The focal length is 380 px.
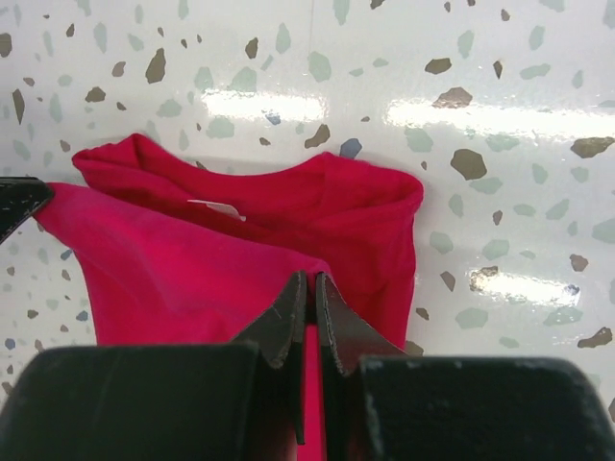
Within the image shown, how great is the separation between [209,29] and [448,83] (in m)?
0.155

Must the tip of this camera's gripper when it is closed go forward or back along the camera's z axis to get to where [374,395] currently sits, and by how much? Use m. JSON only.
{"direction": "back", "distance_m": 0.116}

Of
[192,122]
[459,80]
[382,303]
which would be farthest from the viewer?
[192,122]

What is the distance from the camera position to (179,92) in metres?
0.260

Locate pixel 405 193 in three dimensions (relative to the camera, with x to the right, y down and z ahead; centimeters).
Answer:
(5.4, -2.6, 22.7)

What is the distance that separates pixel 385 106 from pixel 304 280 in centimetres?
13.8

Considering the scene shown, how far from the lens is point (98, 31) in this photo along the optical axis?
0.874 ft

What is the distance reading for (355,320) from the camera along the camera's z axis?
95 millimetres

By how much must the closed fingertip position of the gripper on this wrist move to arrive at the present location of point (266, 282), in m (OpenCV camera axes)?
(-0.024, 0.006, 0.047)

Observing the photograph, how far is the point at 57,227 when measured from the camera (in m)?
0.250

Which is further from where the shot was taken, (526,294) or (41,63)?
(41,63)

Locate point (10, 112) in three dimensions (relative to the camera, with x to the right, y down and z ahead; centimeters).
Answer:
(-25.0, -10.1, 30.6)

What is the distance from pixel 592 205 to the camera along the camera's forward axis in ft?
0.678

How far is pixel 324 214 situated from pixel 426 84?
0.318 feet

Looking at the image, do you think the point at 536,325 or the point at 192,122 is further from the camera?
the point at 192,122

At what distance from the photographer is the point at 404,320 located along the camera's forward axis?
241 mm

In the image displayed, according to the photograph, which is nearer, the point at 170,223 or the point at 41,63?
the point at 170,223

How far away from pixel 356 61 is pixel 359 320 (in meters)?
0.179

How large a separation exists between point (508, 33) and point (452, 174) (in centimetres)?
7.9

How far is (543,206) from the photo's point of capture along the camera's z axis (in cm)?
21.3

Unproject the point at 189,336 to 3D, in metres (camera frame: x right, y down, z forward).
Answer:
(-0.086, 0.068, 0.257)

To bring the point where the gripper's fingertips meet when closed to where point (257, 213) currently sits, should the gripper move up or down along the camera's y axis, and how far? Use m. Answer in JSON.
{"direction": "up", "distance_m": 0.033}

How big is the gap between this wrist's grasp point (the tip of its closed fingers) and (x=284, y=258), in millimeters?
44

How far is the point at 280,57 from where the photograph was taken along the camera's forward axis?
23.5 cm

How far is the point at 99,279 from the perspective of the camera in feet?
0.911

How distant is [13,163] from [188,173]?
0.575ft

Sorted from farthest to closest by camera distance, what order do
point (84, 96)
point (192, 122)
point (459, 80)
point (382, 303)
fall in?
point (84, 96)
point (192, 122)
point (382, 303)
point (459, 80)
